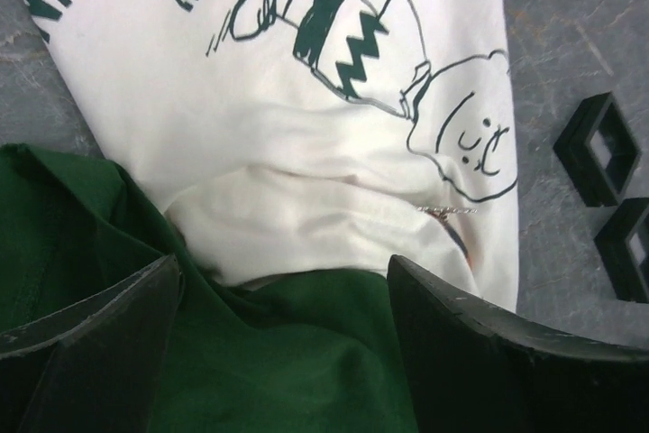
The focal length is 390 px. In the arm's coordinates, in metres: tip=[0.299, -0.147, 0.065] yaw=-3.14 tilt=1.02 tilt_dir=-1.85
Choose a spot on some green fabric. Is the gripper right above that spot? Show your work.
Green fabric: at (287, 361)
Spot straight below the gripper: (245, 262)
Gap right in the image ≈ 0.023 m
Gap up in the image ≈ -0.051 m
Image right, in the arm's axes = (cos(yaw), sin(yaw)) = (cos(-3.14), sin(-3.14)) = (-1.000, -0.002)
Image up, in the arm's axes = (-sin(yaw), cos(yaw)) = (0.002, -1.000)
Move = gap right × image right + gap up × image up = 0.023 × (-1.000, -0.002) + (-0.051) × (0.002, -1.000) = (-0.023, 0.051) m
Goal = tip + move = (0.299, -0.147) + (-0.023, 0.051) = (0.276, -0.096) m
Distance to move = √((-0.023)² + 0.051²) = 0.056 m
Lined up (within 0.02 m)? 0.056 ≥ 0.02, so no
